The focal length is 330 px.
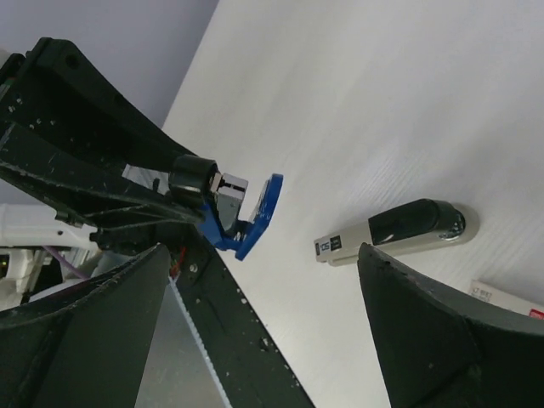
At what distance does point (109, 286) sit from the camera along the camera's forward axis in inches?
3.67

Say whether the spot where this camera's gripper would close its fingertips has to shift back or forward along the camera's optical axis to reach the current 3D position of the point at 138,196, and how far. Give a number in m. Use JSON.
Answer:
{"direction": "forward", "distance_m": 0.053}

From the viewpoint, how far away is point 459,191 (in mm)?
294

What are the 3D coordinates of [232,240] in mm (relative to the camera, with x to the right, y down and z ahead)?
(-32, 27, 267)

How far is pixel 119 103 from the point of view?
0.204 meters

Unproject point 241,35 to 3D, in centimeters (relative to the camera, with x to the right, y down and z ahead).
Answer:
(-5.1, -29.2, 56.3)

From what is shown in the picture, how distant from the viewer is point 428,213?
0.248m

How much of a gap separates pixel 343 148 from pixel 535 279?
8.58 inches

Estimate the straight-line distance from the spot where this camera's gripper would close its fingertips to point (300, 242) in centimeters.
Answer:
26.7

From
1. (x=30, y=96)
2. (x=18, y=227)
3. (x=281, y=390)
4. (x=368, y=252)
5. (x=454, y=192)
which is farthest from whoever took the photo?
(x=18, y=227)

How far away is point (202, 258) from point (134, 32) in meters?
0.466

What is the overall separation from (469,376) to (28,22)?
0.753 m

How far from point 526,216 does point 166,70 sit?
70.2 cm

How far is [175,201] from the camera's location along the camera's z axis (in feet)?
0.705

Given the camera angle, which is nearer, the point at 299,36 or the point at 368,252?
the point at 368,252

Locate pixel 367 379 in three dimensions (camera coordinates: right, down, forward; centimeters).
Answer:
(9.5, 17.1, 32.8)

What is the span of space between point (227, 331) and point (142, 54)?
56.8 centimetres

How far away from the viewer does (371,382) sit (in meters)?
0.325

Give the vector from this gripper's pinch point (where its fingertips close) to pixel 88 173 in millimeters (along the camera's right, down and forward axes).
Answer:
(-100, -39, 38)

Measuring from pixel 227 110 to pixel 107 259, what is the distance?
1.392ft

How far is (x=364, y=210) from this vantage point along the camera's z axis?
1.174 ft

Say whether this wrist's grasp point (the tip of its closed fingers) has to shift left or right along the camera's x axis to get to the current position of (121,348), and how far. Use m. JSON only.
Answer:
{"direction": "left", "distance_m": 0.041}

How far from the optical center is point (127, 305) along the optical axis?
0.103 metres

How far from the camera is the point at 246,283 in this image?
0.469m

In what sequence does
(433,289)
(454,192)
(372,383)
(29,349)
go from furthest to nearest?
(372,383) → (454,192) → (433,289) → (29,349)

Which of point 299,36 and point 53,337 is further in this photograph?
point 299,36

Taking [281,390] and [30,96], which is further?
[281,390]
